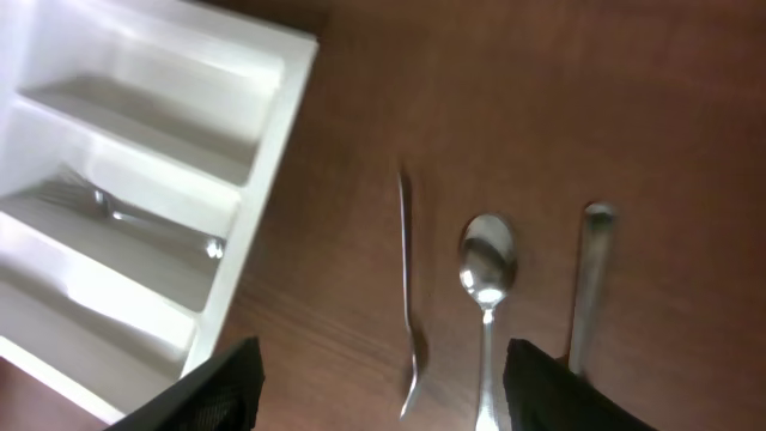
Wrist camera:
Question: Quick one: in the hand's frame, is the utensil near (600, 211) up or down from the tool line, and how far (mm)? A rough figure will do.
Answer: Down: 44 mm

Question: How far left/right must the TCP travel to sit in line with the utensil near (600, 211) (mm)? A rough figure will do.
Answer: Right: 159 mm

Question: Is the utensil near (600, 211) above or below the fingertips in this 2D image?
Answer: Above

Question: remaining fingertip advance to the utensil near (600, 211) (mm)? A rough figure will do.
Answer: 186 mm

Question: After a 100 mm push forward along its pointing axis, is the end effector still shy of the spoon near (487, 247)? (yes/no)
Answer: Yes

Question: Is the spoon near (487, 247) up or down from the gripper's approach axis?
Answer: Down

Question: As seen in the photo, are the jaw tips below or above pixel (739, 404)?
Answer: Above

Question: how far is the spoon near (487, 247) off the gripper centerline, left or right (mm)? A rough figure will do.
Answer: Right: 81 mm

